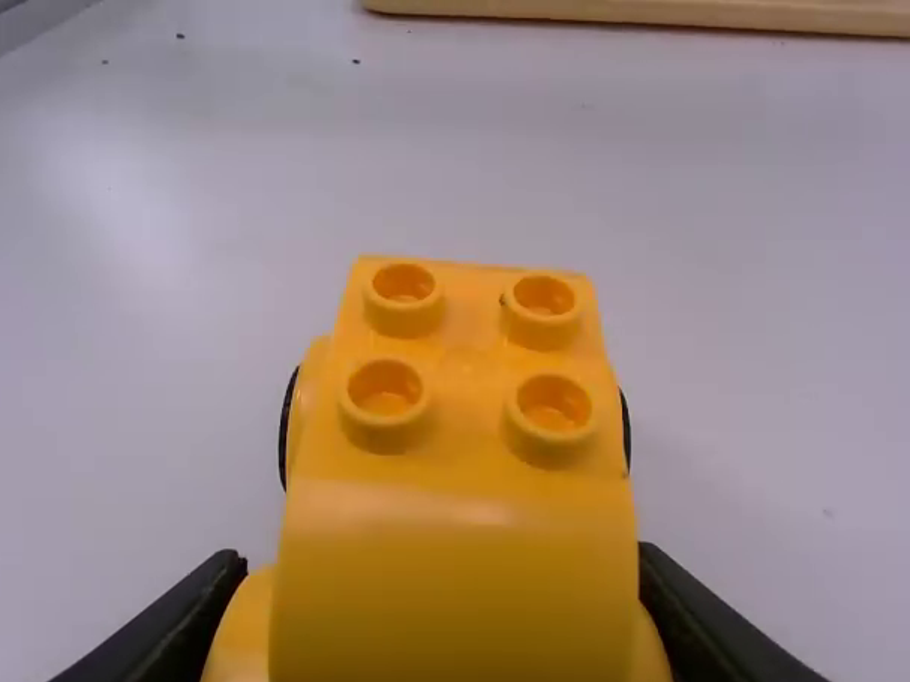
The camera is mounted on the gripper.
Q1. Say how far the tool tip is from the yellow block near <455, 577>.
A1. 4.1 cm

